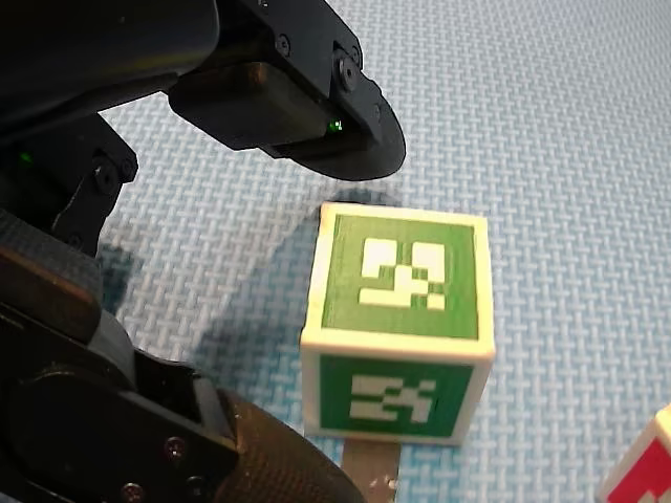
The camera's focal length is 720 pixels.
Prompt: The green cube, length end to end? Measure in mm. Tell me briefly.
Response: Approximately 46 mm.

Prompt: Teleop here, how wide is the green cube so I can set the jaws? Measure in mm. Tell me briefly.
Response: Looks like 32 mm.

